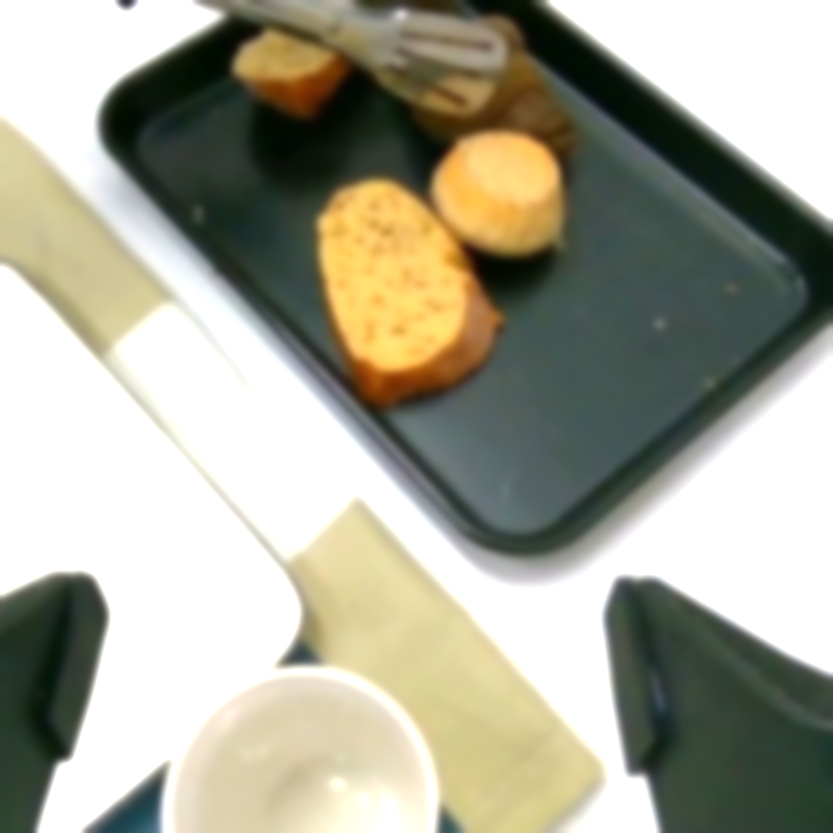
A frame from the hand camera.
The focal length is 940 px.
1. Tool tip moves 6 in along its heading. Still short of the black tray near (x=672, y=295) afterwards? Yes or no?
Yes
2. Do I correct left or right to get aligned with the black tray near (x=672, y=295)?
right
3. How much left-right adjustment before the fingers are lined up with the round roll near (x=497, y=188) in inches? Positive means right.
2.2
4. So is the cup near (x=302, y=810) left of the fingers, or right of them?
left
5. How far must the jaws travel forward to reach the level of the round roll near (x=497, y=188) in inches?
11.8
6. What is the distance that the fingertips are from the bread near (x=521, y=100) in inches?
15.4
